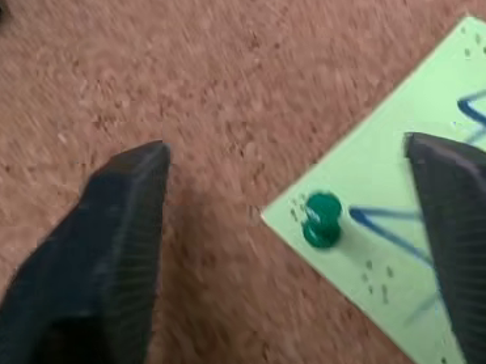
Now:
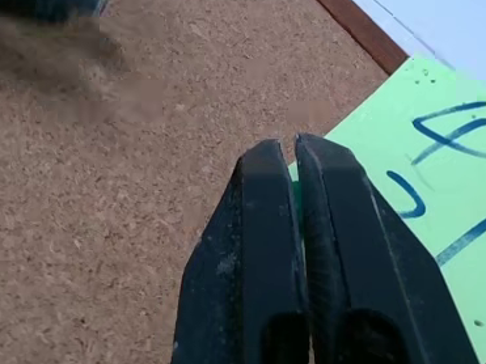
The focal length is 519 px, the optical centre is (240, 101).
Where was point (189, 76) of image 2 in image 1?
out of view
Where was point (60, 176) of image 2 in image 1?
[30, 71]
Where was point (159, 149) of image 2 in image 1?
[143, 15]
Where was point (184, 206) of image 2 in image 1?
[185, 68]
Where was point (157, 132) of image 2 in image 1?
out of view
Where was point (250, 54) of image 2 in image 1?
out of view
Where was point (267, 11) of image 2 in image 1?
out of view
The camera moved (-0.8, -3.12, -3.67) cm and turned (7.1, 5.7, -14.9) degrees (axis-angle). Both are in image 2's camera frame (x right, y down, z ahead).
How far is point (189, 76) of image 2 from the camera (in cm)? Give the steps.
Match in image 1: out of view, so can't triangulate
Depth by eye ≈ 20.6 cm
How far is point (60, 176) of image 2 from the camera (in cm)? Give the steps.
Match in image 1: (30, 71)
Lens distortion: small
Without the rotation = (30, 71) rotated by (-7.1, -5.7, 14.9) degrees = (-24, 73)
Disparity in y = 73 − 176 = -103 px
Pixels from centre = 73 − 101 = -28 px
Depth = (focal length × move down − pixels from centre × move ahead) ÷ disparity = (519 × (-3.12) − (-28) × (-3.67)) ÷ (-103) = (-1619.28 − 102.76) ÷ (-103) = -1722.04 ÷ (-103) = 16.7 cm
